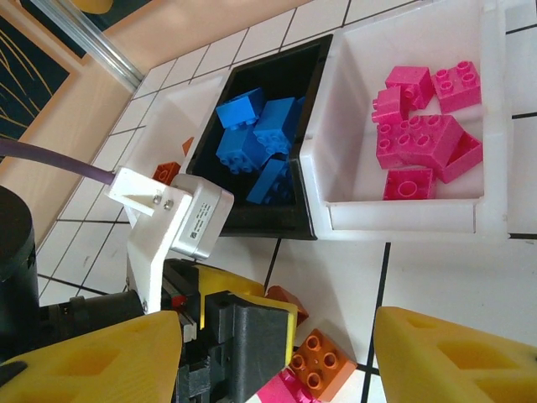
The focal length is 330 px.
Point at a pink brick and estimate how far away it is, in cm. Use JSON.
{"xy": [413, 79], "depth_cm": 27.7}
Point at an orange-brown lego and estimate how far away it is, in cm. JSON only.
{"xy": [320, 364], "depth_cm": 21.4}
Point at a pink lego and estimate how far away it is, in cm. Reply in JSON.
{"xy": [457, 86], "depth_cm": 26.6}
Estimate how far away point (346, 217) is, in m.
0.234
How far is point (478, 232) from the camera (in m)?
0.190
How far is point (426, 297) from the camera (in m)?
0.219
